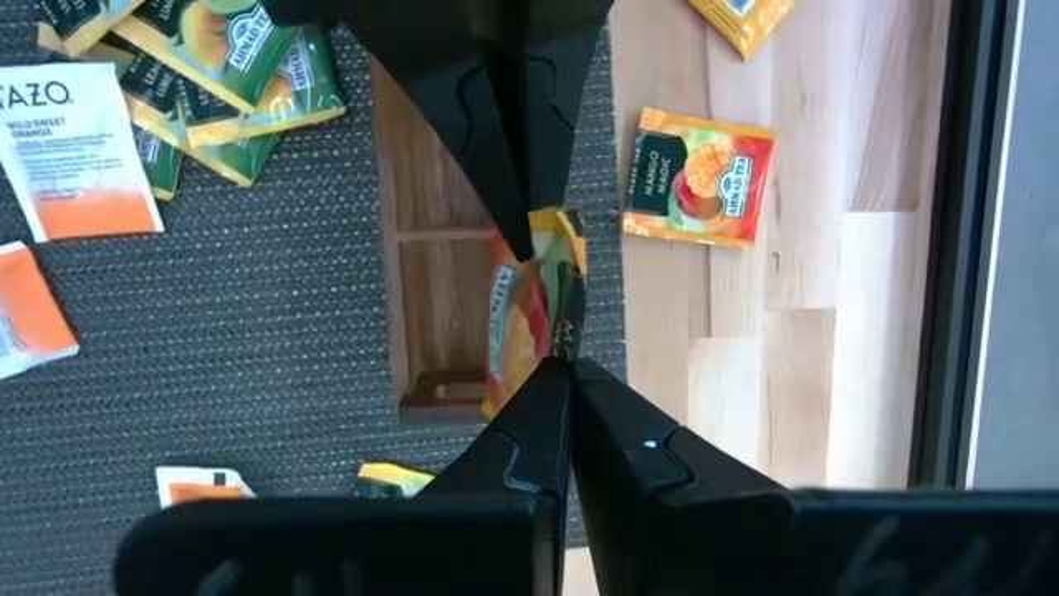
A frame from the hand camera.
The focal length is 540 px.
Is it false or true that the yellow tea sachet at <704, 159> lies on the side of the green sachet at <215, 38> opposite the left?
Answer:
true
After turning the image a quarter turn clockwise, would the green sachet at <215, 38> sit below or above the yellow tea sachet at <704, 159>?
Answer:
above
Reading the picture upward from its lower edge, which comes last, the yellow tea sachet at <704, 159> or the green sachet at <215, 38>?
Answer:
the green sachet
